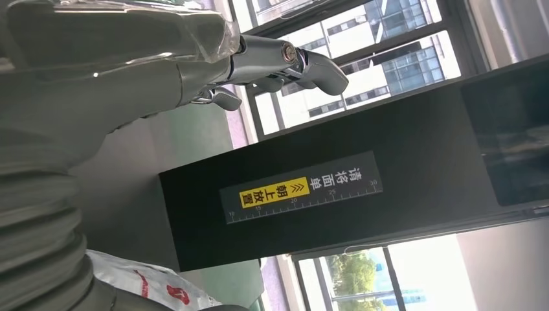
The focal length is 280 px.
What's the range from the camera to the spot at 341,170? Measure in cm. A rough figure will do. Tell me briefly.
Around 31 cm.

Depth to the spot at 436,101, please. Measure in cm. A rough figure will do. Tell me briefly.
It's about 28 cm away.

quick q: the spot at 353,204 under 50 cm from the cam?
yes

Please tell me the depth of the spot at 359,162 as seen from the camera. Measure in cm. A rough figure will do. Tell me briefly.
The depth is 30 cm.

